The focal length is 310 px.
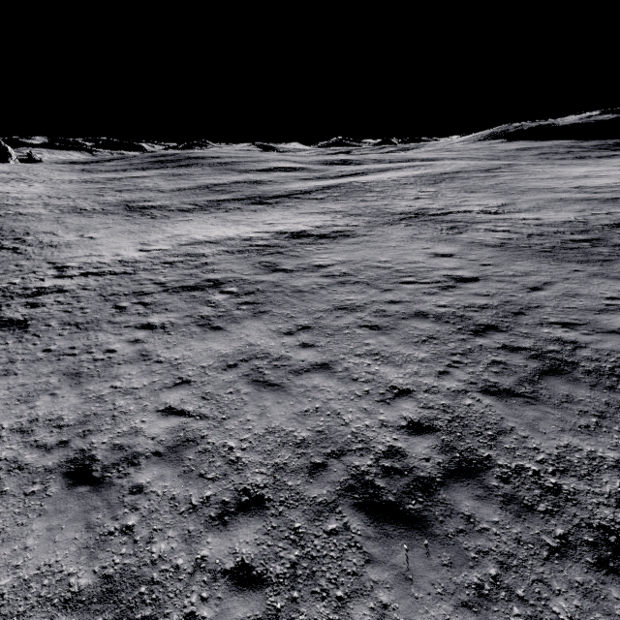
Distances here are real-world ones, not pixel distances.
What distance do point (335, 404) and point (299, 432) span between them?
1.13 metres

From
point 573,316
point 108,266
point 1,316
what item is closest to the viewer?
point 573,316

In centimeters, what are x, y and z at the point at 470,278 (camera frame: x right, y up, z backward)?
(656, 129, -1269)

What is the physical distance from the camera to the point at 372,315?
10992 mm

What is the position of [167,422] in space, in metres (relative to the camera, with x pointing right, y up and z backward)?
(-3.36, -2.66, -7.30)

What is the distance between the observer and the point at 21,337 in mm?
11422

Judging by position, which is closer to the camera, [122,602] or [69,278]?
[122,602]

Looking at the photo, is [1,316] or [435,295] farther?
[1,316]

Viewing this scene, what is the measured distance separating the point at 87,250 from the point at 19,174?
68514 millimetres

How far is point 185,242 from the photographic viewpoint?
73.6 ft

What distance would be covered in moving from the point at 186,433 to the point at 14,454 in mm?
3724

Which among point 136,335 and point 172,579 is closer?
point 172,579

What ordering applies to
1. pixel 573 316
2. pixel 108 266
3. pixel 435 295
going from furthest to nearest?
pixel 108 266 → pixel 435 295 → pixel 573 316

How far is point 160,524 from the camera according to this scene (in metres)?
5.33

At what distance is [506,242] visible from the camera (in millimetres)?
15680

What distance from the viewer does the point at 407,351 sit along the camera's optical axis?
8992mm

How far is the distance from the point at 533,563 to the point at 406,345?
5423mm

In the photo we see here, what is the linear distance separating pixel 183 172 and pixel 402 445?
77562mm

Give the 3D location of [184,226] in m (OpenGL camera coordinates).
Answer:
(-11.19, 7.47, -27.64)

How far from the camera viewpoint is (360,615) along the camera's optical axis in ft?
13.8

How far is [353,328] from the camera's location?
10297mm

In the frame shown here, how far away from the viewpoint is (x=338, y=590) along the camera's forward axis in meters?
4.44

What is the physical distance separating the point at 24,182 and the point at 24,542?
7140 centimetres
